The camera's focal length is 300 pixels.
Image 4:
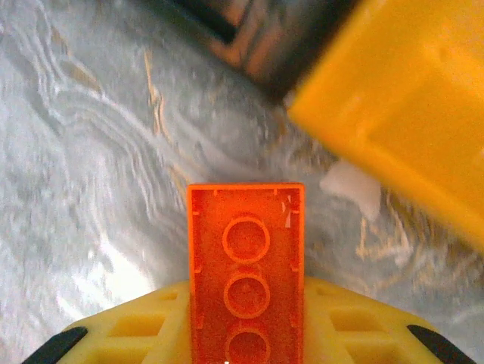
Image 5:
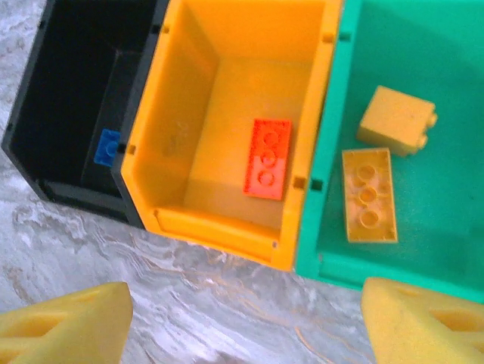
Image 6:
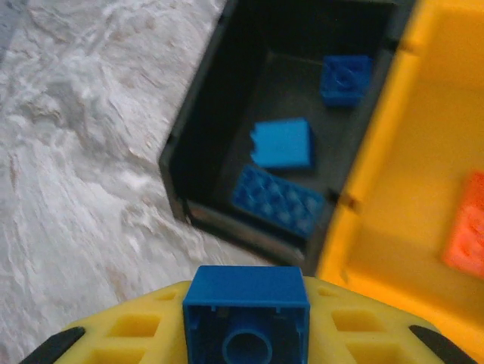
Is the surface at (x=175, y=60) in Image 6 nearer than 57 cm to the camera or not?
Yes
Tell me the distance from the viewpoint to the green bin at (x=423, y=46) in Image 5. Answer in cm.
Approximately 19.4 cm
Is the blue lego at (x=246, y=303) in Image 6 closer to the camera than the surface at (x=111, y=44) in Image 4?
Yes
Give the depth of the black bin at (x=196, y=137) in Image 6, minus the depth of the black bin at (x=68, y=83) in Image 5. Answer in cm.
-5.1 cm
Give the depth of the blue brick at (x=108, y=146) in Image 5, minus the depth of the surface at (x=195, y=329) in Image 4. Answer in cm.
19.2 cm
